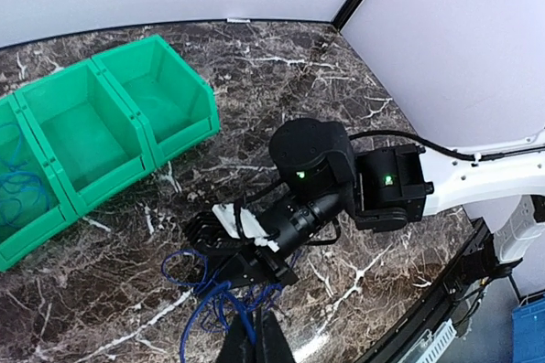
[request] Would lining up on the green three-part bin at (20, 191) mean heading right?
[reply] no
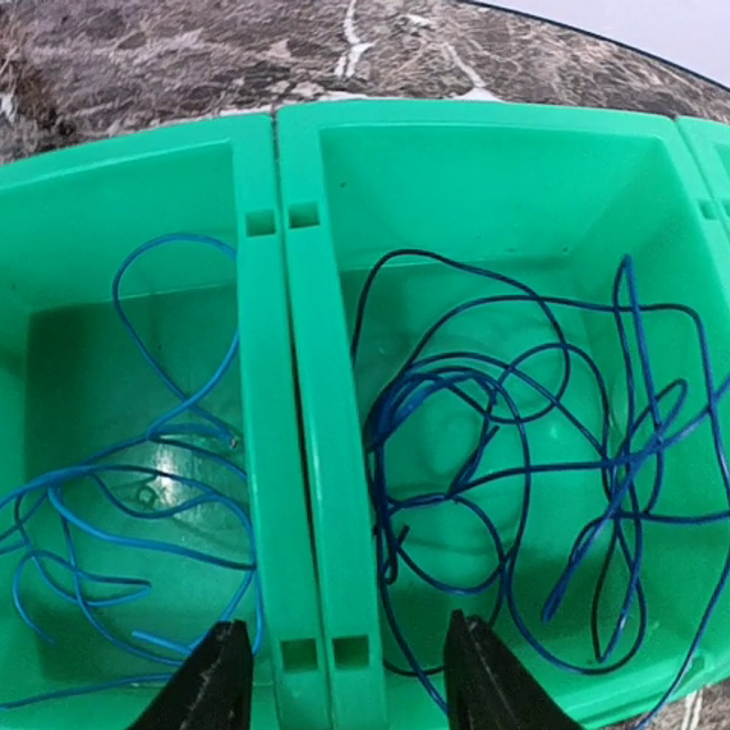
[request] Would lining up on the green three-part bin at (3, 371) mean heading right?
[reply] no
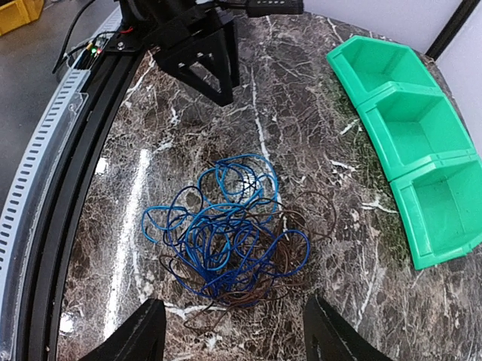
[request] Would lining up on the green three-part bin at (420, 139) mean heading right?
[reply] yes
